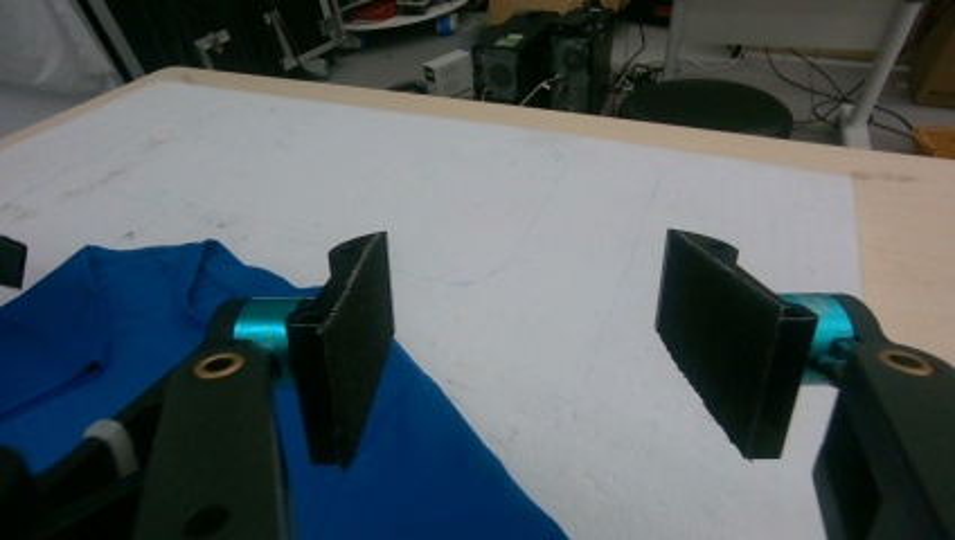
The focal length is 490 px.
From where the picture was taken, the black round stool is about ninety-three centimetres away.
